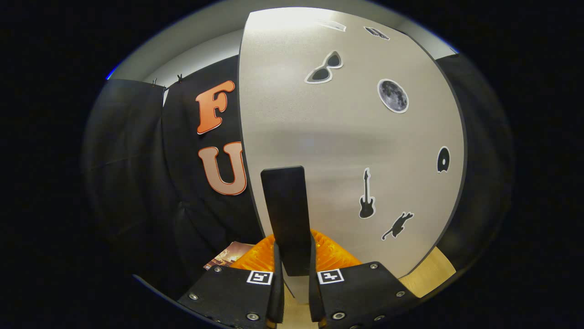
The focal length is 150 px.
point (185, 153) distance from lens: 27.6 inches
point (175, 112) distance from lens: 26.0 inches
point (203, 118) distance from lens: 25.6 inches
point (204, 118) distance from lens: 25.5 inches
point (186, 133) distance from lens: 26.8 inches
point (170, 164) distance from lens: 28.1 inches
